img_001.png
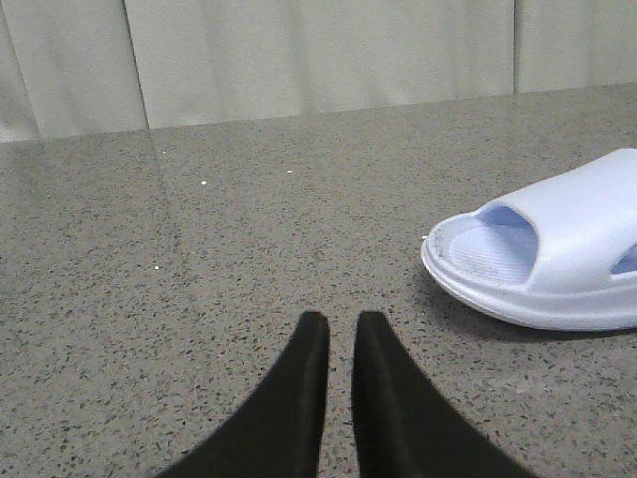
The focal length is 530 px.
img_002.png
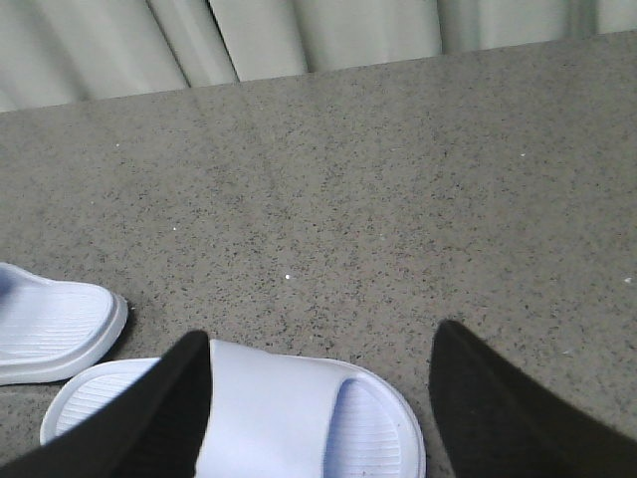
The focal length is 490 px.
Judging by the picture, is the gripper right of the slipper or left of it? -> right
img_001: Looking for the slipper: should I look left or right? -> right
